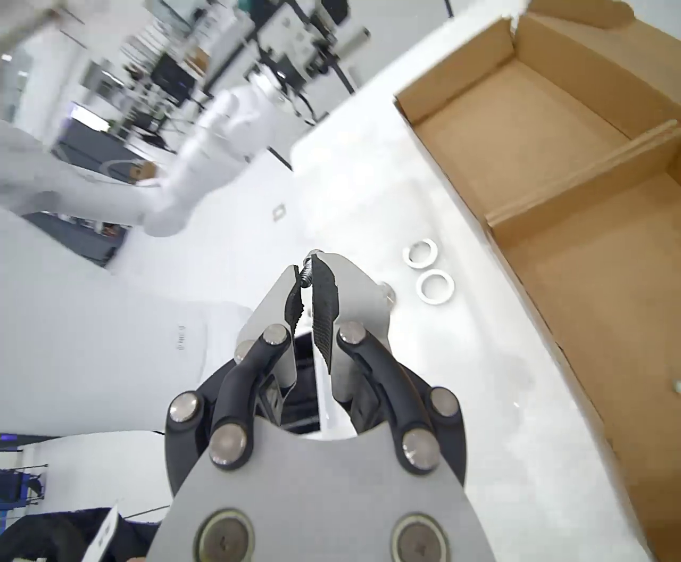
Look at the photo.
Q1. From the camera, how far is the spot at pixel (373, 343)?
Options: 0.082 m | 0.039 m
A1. 0.082 m

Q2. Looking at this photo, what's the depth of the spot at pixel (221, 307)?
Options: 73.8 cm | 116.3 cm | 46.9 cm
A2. 46.9 cm

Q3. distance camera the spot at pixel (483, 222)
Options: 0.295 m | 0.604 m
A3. 0.295 m

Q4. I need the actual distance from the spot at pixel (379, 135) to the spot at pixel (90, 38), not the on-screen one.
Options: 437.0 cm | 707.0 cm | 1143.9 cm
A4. 707.0 cm

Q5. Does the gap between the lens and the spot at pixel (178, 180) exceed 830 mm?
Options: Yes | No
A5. No

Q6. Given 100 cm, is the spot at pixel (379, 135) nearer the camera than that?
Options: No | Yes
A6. Yes

